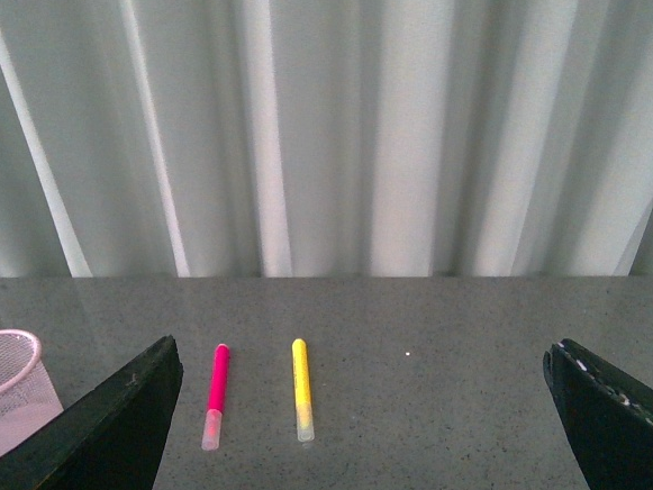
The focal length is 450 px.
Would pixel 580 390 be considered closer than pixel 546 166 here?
Yes

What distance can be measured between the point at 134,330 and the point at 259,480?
27.6 centimetres

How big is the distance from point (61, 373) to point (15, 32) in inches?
15.14

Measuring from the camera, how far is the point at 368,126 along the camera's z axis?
59.7 cm

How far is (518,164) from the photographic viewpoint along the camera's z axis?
0.58m

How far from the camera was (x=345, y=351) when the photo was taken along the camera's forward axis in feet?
1.72

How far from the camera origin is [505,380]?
1.584 feet

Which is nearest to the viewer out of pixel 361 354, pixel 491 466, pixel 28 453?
pixel 28 453

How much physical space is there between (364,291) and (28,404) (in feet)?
1.35

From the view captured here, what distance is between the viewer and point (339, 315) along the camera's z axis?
58.9 cm

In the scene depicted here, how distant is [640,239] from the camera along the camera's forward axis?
2.103 ft

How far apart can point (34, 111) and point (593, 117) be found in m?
0.71

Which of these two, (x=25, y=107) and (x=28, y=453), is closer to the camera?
(x=28, y=453)

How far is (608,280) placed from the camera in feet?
2.15

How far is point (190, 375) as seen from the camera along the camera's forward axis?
49.0 centimetres

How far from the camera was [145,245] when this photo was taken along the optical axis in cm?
70.7

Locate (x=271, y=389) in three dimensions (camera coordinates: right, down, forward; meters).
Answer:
(-0.059, 0.154, 0.472)

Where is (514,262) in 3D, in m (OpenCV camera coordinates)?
(0.277, 0.026, 0.663)

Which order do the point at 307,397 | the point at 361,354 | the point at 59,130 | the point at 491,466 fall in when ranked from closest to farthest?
the point at 491,466 → the point at 307,397 → the point at 361,354 → the point at 59,130

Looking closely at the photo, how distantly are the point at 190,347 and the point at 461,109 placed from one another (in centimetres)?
45.4

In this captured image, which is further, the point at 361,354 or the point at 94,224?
the point at 94,224

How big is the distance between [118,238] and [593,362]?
0.70 meters

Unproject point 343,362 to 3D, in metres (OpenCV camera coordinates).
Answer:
(0.019, 0.134, 0.508)
